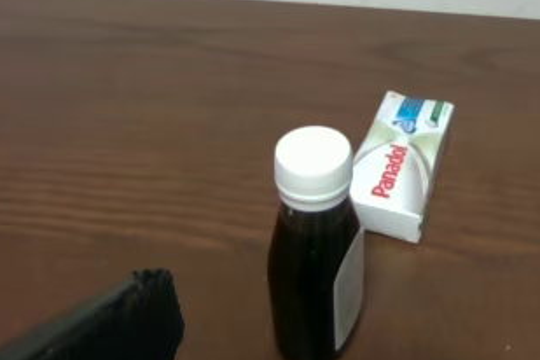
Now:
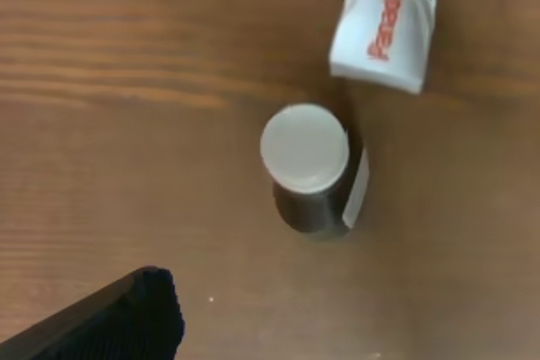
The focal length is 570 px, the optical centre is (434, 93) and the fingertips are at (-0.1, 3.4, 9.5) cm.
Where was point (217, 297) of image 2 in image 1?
out of view
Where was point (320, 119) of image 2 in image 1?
[326, 133]
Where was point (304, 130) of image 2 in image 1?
[312, 139]
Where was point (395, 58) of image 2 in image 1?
[396, 197]
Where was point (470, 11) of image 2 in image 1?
[468, 190]
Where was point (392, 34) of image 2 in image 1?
[394, 180]
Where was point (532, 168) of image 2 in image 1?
[536, 315]
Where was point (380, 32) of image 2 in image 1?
[383, 178]
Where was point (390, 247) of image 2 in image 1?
out of view
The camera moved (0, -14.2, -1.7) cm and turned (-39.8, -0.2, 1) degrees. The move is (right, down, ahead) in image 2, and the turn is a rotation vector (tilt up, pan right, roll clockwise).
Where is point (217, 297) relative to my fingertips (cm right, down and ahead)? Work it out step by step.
Same point in image 1: out of view, so can't triangulate
Depth ≈ 28.4 cm
Right of the camera ≈ -10.9 cm
Down from the camera ≈ 10.3 cm
Offset = (right, down, depth) − fingertips = (-10.9, 10.3, 28.4) − (-0.1, 3.4, 9.5) = (-10.8, 6.9, 18.9) cm
Between the fingers? no
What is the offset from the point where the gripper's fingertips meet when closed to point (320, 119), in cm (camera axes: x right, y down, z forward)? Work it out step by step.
Same point in image 1: (326, 133)
Lens distortion: small
With the camera's turn undone = (326, 133) rotated by (39.8, 0.2, -1) degrees = (301, -315)
Disparity in y = -315 − 119 = -434 px
Pixels from centre = -315 − 93 = -408 px
Depth = (focal length × move down − pixels from centre × move ahead) / disparity = (570 × (-14.2) − (-408) × (-1.7)) / (-434) = (-8094 − 693.6) / (-434) = -8787.6 / (-434) = 20.2 cm
Right of the camera = (x − centre x) × depth / focal length = (320 − 434) × 20.2 / 570 = -4.0 cm
Down from the camera = (y − centre y) × depth / focal length = (119 − 93) × 20.2 / 570 = 0.9 cm
Offset = (right, down, depth) − fingertips = (-4.0, 0.9, 20.2) − (-0.1, 3.4, 9.5) = (-3.9, -2.5, 10.7) cm
Between the fingers? no
